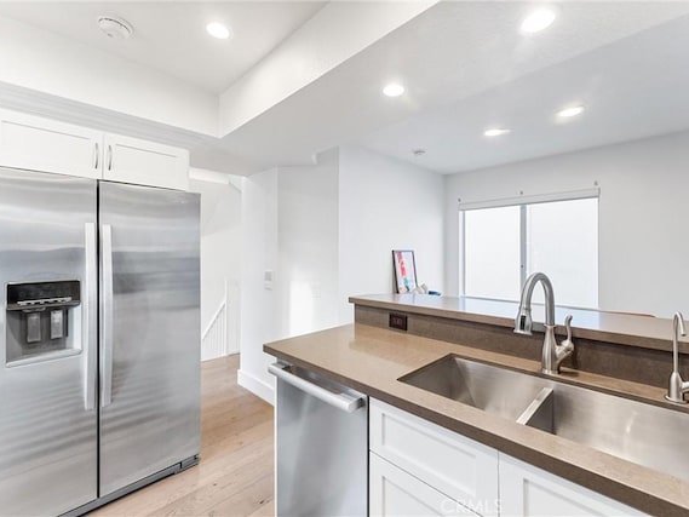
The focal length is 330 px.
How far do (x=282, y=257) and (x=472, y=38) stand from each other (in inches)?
98.2

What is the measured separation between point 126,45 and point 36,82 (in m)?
0.50

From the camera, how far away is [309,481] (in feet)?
4.68

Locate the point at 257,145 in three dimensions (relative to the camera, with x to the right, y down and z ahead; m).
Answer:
(-0.68, -0.89, 2.65)

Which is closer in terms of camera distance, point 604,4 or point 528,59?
point 604,4

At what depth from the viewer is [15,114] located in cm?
165

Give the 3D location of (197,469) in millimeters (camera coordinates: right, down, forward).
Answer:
(-955, 1385, 2233)

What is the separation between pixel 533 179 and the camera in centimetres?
402

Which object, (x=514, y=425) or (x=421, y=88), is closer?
(x=514, y=425)

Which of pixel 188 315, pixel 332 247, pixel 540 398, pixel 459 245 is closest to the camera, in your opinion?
pixel 540 398

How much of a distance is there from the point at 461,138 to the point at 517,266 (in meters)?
1.94

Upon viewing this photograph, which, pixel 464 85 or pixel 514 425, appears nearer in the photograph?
pixel 514 425

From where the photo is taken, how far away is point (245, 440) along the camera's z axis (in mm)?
2587

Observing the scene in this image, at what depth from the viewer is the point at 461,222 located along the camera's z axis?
4.69m

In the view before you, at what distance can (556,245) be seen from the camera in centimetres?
394

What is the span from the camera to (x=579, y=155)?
3.67 metres

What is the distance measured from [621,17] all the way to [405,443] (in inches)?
66.2

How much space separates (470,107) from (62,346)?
3073 millimetres

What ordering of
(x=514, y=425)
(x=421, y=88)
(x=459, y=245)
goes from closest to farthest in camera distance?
1. (x=514, y=425)
2. (x=421, y=88)
3. (x=459, y=245)

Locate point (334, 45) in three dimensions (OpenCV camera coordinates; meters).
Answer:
(-0.04, -0.99, 1.55)

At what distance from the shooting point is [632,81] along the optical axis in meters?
2.15

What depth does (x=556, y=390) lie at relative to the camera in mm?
1139

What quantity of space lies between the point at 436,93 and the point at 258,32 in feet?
3.34
